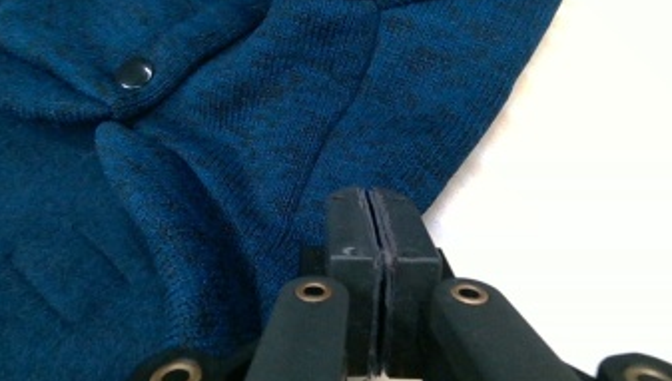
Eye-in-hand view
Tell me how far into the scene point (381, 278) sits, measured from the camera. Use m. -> About 0.07 metres from the camera.
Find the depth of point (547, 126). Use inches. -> About 6 inches from the camera.
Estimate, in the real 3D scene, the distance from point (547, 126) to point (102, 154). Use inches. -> Close to 5 inches.
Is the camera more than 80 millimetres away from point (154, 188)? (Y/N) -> Y
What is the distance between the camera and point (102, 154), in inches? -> About 4 inches.
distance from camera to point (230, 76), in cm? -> Around 13 centimetres.
